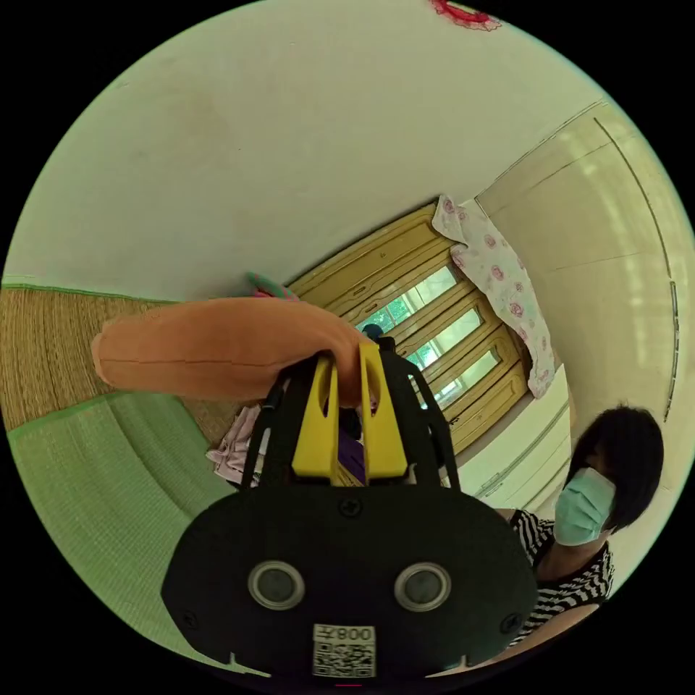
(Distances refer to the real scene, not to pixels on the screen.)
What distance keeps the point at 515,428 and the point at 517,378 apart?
464 mm

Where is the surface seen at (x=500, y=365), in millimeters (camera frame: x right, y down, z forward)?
(1271, 93, 1452)

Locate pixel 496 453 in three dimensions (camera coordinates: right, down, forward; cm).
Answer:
(132.9, 90.1, 143.3)

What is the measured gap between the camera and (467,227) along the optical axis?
50.80 inches

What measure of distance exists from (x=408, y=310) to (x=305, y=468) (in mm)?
1430

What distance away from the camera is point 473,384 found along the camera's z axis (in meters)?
1.48

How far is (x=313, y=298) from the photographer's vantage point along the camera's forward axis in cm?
134.9

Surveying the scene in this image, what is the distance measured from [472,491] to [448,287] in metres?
1.82

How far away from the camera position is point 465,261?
1292 millimetres

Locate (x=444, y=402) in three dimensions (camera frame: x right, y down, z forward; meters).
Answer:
(0.743, 0.380, 1.495)

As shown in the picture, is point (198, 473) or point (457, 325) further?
point (457, 325)

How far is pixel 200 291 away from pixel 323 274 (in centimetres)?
81.7

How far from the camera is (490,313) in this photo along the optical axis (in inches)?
54.49

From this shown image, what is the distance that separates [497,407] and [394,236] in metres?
1.64

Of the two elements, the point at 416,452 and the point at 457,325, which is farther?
the point at 457,325

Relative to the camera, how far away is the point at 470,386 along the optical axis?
1485 mm

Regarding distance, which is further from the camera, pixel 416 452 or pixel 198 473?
pixel 198 473

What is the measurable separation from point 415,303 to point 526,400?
1.40m

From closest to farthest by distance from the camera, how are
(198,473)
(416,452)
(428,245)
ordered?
1. (416,452)
2. (198,473)
3. (428,245)

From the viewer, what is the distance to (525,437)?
56.95 inches

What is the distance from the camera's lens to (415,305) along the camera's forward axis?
138.3 centimetres

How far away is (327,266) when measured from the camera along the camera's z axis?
4.394ft

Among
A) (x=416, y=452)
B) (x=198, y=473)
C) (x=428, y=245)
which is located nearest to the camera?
(x=416, y=452)
